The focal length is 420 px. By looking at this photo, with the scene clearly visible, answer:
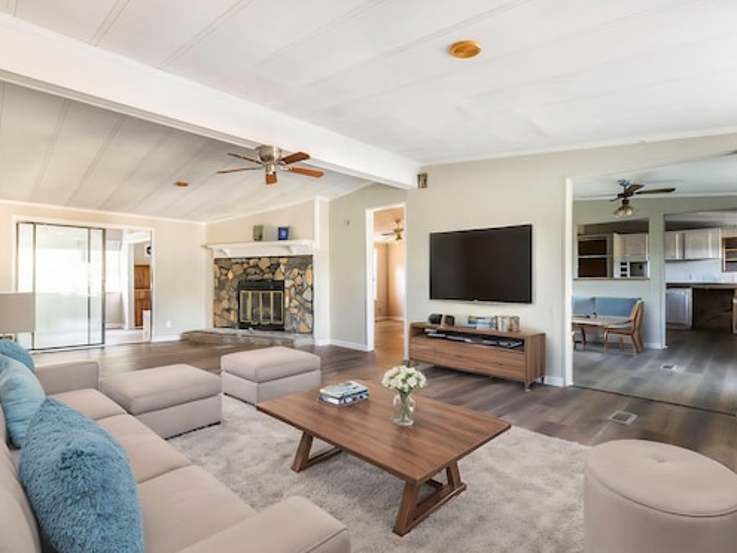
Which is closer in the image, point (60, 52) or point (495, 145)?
point (60, 52)

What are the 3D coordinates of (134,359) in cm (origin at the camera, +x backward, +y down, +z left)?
(-579, 117, 331)

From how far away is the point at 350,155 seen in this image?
444cm

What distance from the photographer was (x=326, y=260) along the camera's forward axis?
7271mm

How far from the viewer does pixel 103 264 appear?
7.00 m

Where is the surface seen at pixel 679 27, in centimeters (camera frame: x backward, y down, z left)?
(-230, -131, -163)

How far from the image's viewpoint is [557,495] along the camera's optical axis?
2.31 metres

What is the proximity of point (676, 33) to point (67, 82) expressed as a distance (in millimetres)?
3475

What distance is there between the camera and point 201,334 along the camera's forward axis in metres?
7.57

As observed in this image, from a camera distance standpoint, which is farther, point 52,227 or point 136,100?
point 52,227

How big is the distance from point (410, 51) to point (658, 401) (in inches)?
151

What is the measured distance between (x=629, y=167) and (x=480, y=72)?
2218mm

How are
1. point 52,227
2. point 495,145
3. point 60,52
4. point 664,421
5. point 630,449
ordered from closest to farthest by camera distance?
1. point 630,449
2. point 60,52
3. point 664,421
4. point 495,145
5. point 52,227

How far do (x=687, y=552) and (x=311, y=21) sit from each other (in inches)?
111

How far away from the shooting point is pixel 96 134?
3.98m

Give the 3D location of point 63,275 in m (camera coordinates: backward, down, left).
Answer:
(-6.62, -0.03, 4.97)

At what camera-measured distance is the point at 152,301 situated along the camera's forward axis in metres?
7.52

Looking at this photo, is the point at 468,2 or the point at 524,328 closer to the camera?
the point at 468,2

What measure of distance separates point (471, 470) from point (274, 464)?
120 centimetres

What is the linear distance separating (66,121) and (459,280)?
4.42 meters

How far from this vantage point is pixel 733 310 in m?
8.28

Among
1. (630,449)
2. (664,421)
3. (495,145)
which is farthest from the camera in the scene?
(495,145)

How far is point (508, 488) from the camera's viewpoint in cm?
237
